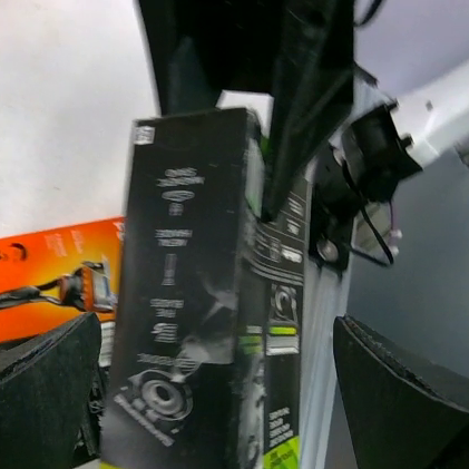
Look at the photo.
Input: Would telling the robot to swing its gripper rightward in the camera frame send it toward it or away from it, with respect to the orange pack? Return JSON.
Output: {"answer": "away from it"}
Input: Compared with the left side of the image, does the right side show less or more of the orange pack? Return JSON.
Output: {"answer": "less"}
